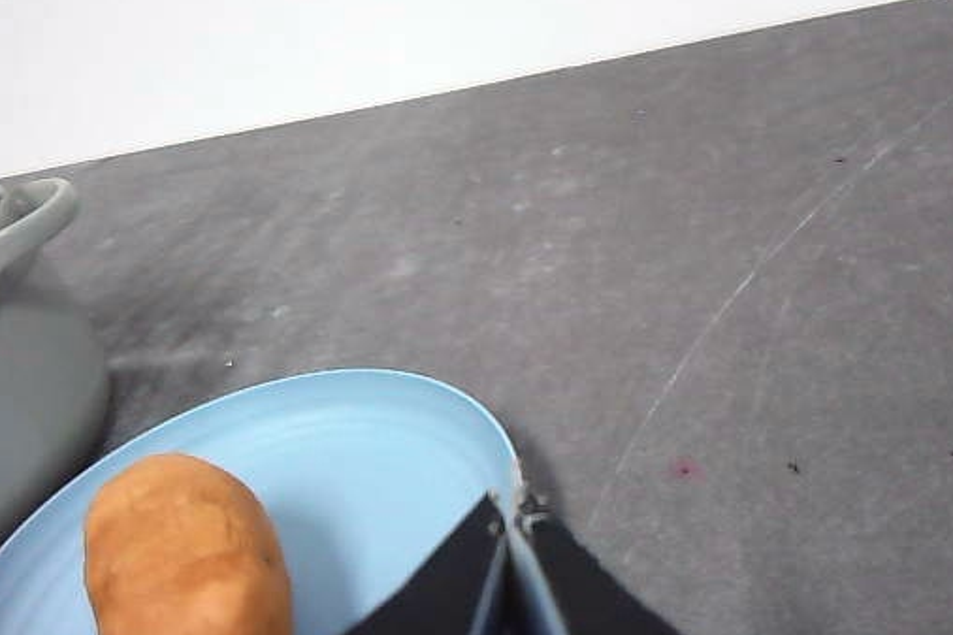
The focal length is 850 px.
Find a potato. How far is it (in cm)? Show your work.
Pixel: (187, 585)
Edges: (85, 563), (283, 563)
Span in the image = 283 - 85 = 198 px
Physical span ≈ 5.7 cm
Depth = focal length × physical span / span in the image = 850 × 5.7 / 198 = 24.5 cm
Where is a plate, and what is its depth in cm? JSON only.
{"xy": [368, 462], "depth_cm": 34.1}
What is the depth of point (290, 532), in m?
0.320
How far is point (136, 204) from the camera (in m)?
0.712
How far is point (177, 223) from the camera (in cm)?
64.8
